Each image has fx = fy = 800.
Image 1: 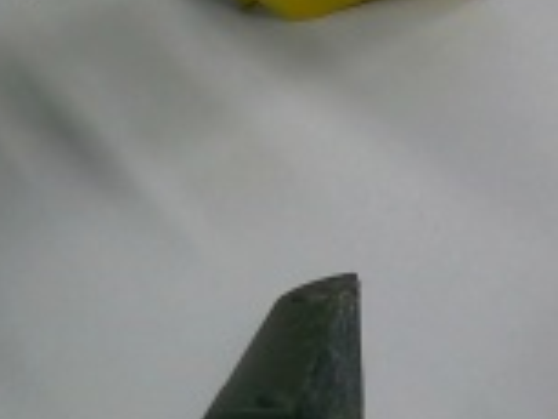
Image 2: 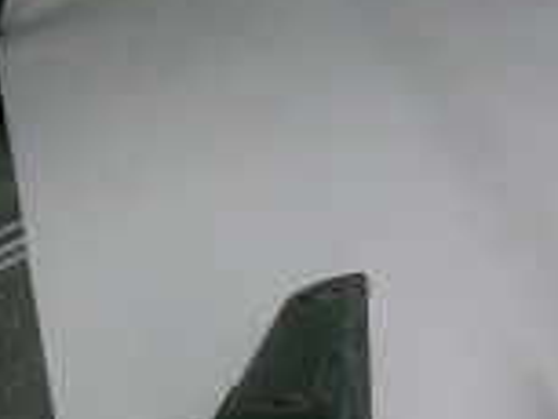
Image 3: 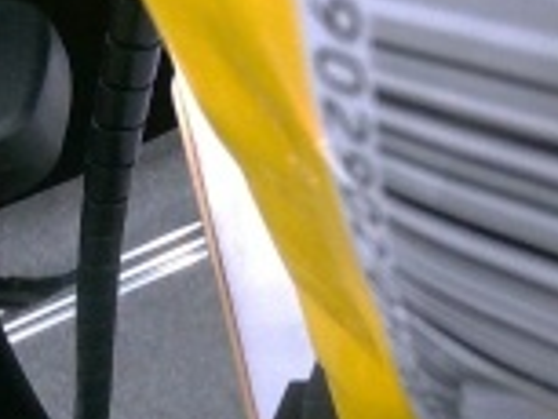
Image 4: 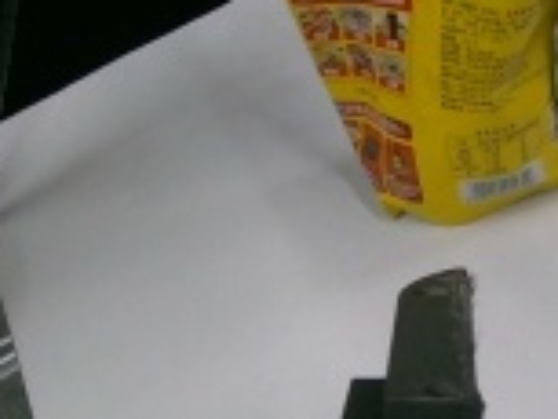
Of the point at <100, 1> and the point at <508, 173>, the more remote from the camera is the point at <100, 1>.
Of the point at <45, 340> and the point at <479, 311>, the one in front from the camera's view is the point at <479, 311>.
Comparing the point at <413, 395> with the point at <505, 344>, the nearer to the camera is the point at <413, 395>.
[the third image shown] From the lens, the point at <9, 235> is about 58.1 inches away.
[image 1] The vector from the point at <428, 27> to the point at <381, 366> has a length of 5.0 inches.
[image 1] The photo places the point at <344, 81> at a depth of 10.4 inches.
